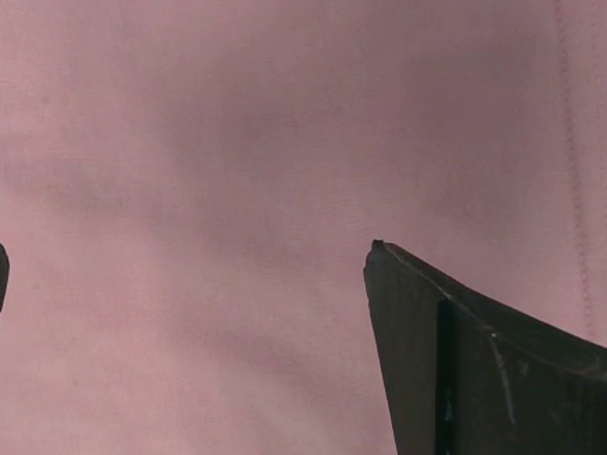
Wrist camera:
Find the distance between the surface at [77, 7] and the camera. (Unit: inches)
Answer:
7 in or so.
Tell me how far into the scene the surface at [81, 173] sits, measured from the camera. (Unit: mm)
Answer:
Looks like 202 mm.
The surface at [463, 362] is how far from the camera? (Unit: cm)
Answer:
Maybe 10 cm.
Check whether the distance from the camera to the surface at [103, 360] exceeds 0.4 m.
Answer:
No
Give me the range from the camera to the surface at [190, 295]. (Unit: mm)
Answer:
The surface at [190, 295] sits about 203 mm away.
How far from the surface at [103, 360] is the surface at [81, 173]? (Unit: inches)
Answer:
Somewhere around 3 in.
